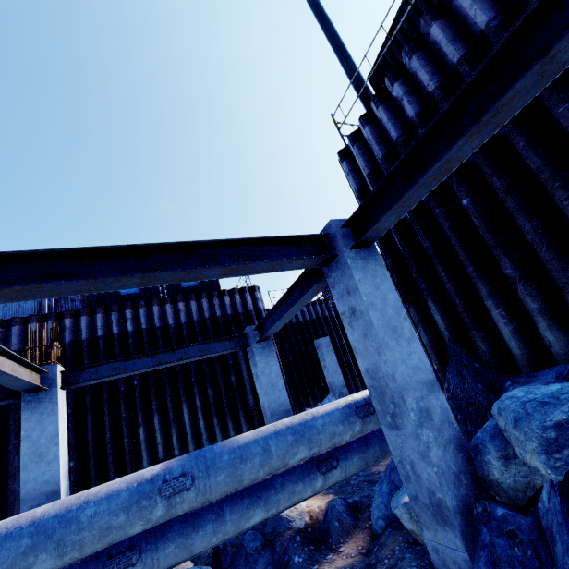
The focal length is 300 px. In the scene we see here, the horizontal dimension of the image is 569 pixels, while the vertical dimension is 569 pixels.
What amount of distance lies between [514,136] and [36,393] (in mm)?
9714

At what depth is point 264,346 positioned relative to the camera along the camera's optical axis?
8.34m

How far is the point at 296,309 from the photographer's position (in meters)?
6.24

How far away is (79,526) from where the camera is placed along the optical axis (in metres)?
3.46

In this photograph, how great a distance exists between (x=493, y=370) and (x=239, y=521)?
4667 mm

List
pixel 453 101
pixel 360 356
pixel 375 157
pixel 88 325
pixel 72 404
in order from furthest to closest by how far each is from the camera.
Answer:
pixel 88 325 → pixel 72 404 → pixel 375 157 → pixel 360 356 → pixel 453 101

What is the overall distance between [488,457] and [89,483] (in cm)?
1131

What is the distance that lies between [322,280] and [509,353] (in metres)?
3.17

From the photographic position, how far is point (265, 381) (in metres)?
7.93

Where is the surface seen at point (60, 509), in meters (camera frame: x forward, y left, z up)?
(3.55, 2.67, -2.68)

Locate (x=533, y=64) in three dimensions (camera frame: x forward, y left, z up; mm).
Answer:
(2185, -1856, 1642)

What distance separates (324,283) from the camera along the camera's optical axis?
16.9ft

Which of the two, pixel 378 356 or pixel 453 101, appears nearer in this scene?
pixel 453 101

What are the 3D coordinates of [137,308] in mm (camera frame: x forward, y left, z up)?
(12162, 6026, -1003)

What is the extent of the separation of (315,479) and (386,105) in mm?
7379

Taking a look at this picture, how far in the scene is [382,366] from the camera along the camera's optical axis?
3.64 meters

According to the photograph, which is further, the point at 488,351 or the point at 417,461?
the point at 488,351

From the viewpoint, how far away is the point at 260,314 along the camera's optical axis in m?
13.9

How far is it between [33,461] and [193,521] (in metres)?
3.81

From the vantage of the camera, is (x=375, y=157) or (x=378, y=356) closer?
(x=378, y=356)

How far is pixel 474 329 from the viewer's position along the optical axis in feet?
16.5

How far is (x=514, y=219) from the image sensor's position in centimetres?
430

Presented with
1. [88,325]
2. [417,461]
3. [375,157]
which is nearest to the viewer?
[417,461]
